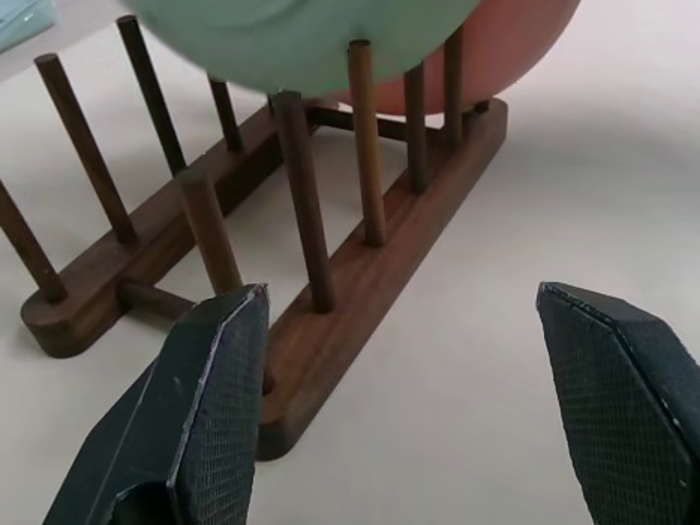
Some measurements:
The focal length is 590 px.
Depth check: which is nearer the camera, the point at [221, 287] or the point at [78, 381]? -> point at [221, 287]
I need the actual distance from the point at [78, 381] to the point at [221, 287], not the on-screen one. Measure in cm. Just the number. -> 9.5
Does the point at [240, 446] appear closer to the camera than the point at [263, 320] in this picture? Write 1 for yes and 0 for no. -> 1
How far off is the point at [567, 5] from whoever took this picture (cm)? Just the number. -> 22.8
How much distance separates the camera from the point at [396, 14] (cm)? Just the number. -> 17.3
Depth reading at the point at [245, 174] (cm)? Just the number. -> 27.9
Distance between the point at [245, 174] and the point at [567, 5] please
Measure in cm. Just the number. -> 15.5
